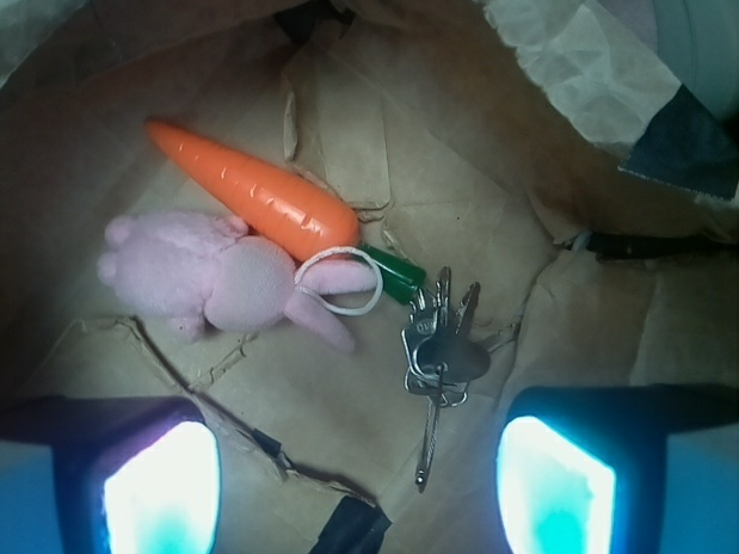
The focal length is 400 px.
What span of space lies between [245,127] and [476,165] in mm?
105

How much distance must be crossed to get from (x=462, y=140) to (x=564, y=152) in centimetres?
4.4

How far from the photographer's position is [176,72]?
0.150 m

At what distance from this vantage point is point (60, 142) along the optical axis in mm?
131

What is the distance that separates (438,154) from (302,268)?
0.278 ft

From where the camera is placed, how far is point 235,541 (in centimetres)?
15.7

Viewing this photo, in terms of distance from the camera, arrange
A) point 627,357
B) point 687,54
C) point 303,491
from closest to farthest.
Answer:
point 627,357
point 303,491
point 687,54

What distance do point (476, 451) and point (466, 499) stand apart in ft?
0.072

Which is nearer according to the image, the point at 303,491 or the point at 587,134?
the point at 587,134

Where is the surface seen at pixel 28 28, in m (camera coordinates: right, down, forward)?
(-0.075, -0.055, 0.074)

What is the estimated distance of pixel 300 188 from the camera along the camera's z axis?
150 millimetres

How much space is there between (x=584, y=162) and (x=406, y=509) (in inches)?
6.32

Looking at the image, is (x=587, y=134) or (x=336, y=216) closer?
(x=587, y=134)

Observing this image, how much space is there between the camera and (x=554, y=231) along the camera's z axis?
167 millimetres

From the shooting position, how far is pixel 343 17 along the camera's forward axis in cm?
15.2

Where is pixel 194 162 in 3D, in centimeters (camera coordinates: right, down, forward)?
(-6.8, -4.5, 14.8)

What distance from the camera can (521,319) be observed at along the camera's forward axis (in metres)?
0.183

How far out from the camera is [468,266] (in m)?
0.182

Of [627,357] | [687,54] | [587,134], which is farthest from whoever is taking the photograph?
[687,54]

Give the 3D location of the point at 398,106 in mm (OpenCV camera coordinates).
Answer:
(13, -76, 177)

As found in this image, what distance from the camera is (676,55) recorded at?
30.7cm

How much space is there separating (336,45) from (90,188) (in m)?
0.117

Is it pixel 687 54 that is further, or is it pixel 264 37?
pixel 687 54
